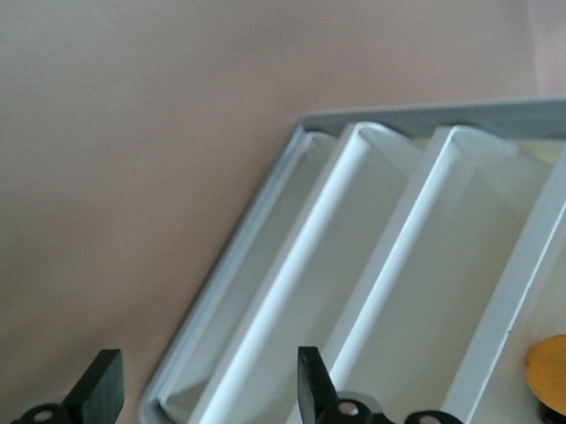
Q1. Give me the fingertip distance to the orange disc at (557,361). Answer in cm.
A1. around 16 centimetres

